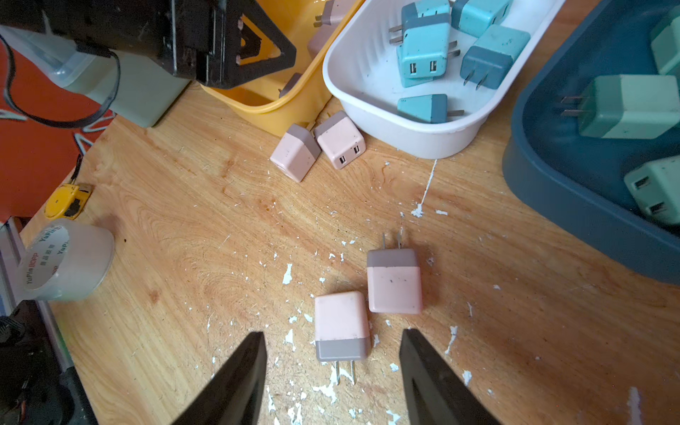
**Question:** Report the depth value at the pink plug @ 342,325. Use centimeters.
**Answer:** roughly 18.7cm

**Question:** I need to line up with the pink plug @ 342,325. How far sideways (centimeters)?
**Answer:** 0.7cm right

